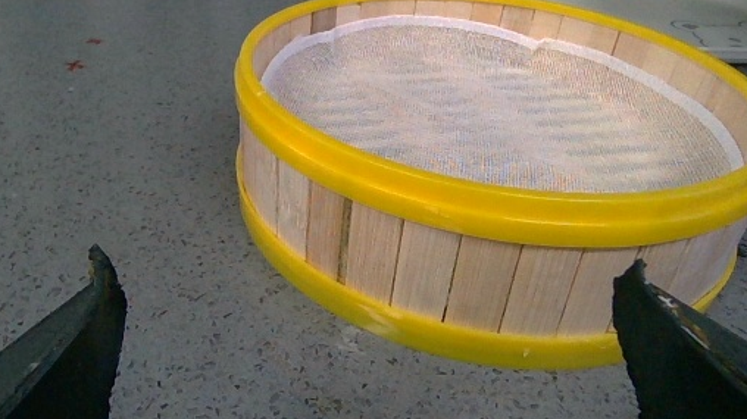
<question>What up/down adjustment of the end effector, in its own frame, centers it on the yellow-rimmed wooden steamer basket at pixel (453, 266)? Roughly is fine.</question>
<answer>Down 5 centimetres.</answer>
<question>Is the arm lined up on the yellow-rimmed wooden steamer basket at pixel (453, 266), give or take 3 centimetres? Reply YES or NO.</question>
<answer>NO.</answer>
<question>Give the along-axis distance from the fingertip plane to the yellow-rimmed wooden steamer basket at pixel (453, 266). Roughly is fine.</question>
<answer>6 centimetres.</answer>
